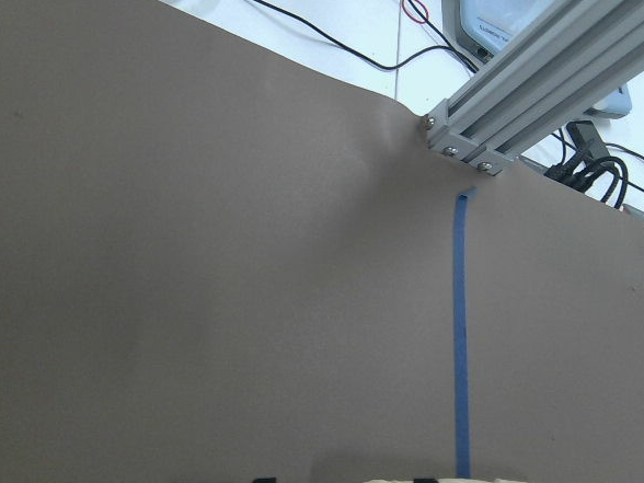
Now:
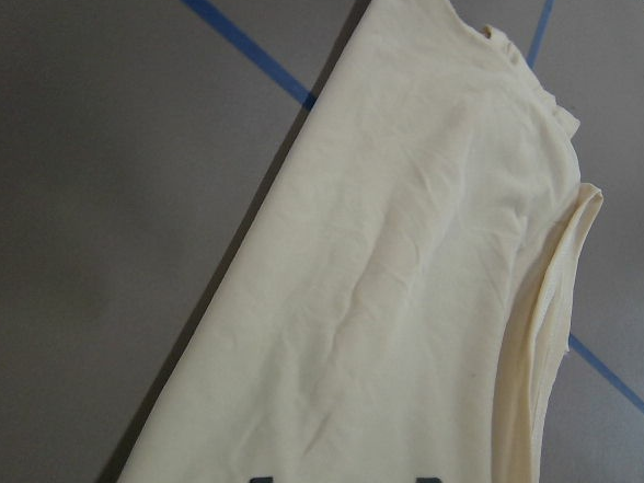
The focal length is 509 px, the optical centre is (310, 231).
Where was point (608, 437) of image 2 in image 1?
out of view
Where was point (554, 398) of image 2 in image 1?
out of view
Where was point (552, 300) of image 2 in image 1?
out of view
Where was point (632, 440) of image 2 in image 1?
out of view
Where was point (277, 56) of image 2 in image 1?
out of view
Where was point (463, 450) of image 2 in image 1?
out of view
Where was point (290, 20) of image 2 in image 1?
out of view
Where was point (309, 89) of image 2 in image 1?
out of view
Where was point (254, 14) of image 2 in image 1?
out of view
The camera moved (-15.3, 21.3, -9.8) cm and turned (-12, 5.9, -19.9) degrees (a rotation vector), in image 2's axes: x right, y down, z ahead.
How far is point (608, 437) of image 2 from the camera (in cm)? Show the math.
Same point in image 1: out of view, so can't triangulate
Depth ~ 47.8 cm
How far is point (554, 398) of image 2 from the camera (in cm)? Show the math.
Same point in image 1: out of view, so can't triangulate
Depth ~ 41.8 cm
